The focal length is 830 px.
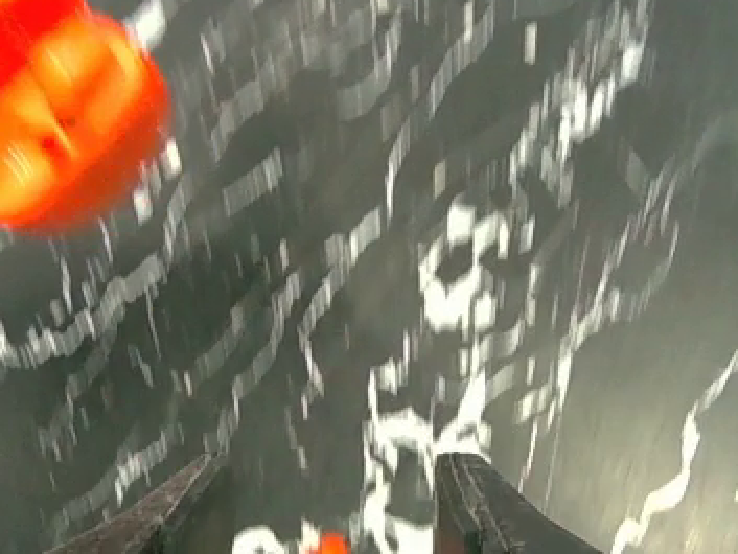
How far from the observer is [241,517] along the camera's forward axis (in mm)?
276

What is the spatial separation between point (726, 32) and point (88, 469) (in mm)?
274

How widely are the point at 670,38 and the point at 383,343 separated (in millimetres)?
145

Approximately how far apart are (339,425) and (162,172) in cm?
13.3

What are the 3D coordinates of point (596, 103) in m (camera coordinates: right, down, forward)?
(0.079, -0.060, 0.293)

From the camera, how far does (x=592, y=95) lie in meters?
0.29

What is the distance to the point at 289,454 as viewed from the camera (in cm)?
27.9

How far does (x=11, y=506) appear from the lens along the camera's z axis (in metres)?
0.30

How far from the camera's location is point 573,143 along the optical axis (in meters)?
0.29

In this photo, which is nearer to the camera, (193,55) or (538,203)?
(538,203)

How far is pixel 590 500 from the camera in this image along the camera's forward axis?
24.5 centimetres

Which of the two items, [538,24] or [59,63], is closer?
[59,63]

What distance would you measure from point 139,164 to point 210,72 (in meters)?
0.17

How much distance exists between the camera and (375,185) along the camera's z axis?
30.7 cm

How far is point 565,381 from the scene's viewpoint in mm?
261

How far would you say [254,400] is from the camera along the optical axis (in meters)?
0.29

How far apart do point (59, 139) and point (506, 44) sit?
187mm

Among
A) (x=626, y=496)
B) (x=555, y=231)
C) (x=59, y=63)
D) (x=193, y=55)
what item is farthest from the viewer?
(x=193, y=55)

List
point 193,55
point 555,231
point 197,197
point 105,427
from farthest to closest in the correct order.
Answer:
1. point 193,55
2. point 197,197
3. point 105,427
4. point 555,231

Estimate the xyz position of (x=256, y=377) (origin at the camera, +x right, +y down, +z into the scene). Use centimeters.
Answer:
(-4.0, 3.6, 29.4)

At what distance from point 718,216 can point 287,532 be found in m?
0.17

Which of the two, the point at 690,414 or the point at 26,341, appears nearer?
the point at 690,414

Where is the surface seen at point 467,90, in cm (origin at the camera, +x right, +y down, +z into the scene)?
(3.6, -6.7, 31.0)
